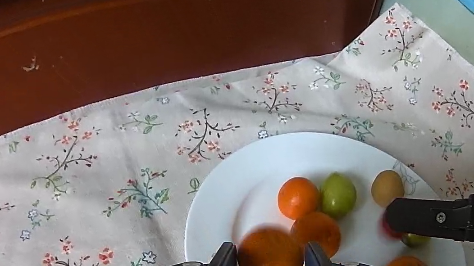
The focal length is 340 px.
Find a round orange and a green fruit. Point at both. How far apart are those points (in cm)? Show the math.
Round orange: pixel (298, 196), depth ≈ 22.8 cm
Green fruit: pixel (338, 192), depth ≈ 23.8 cm
Offset across the image ≈ 3.0 cm
Depth offset = 23.8 - 22.8 = 1.0 cm
Distance = √(offset across the image² + depth offset²) = √(3.0² + 1.0²) = 3.2 cm
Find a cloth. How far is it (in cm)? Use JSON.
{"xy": [90, 190], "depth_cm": 23.2}
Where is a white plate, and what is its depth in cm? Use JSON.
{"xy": [235, 198], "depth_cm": 24.1}
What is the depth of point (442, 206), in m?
0.149
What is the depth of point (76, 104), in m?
0.268
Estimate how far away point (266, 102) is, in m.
0.335
